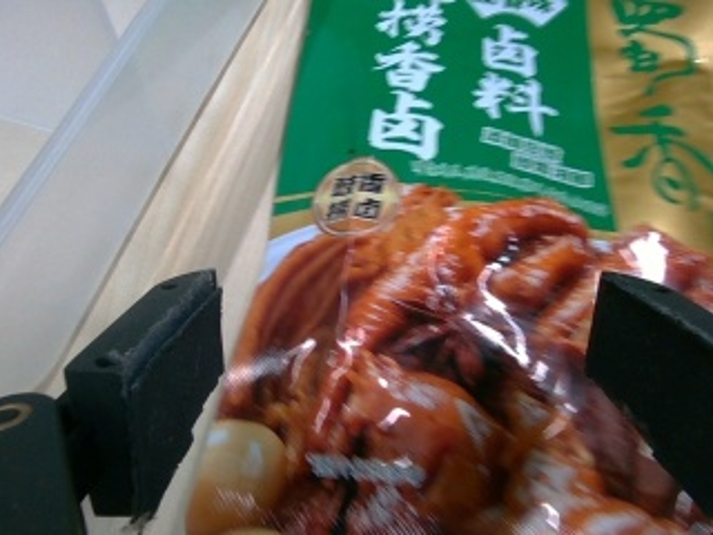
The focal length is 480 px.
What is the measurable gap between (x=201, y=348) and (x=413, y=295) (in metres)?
0.057

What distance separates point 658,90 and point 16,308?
0.705 feet

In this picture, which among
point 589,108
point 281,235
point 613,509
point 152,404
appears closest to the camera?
point 152,404

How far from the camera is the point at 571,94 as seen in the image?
16.4 cm

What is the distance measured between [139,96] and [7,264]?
0.067 m

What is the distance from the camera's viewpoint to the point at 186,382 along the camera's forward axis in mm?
77

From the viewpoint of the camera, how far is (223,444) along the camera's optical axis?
11.1 centimetres

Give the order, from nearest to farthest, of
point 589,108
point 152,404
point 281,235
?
point 152,404
point 281,235
point 589,108

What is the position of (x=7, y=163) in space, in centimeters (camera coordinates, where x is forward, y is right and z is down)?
(14.6, -10.6, -3.1)

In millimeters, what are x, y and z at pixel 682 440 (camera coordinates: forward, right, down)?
(72, 50, 26)

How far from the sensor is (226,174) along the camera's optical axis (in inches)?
5.94

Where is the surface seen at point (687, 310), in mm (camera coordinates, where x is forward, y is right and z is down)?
(75, 52, 7)

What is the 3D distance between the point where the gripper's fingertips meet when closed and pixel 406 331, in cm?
1.0

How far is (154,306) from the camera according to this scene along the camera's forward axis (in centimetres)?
7.8

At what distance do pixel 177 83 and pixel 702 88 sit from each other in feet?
0.618

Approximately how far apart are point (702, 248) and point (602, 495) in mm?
79

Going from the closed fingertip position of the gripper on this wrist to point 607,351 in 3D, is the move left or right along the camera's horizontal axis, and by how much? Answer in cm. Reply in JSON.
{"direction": "right", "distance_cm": 3.4}

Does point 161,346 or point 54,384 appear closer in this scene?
point 161,346

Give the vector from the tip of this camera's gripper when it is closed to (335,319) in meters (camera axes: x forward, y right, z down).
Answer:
(0.008, -0.017, 0.007)

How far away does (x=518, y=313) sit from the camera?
0.400ft

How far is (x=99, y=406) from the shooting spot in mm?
63

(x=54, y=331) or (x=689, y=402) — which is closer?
(x=689, y=402)

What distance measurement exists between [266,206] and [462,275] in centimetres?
6.3

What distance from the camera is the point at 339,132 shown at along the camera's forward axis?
0.149m

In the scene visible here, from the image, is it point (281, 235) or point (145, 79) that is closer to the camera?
point (281, 235)

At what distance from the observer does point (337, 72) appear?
16.0 cm

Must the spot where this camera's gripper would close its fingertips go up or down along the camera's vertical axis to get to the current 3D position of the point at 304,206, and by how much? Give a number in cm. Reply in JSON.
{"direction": "up", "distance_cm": 2.4}
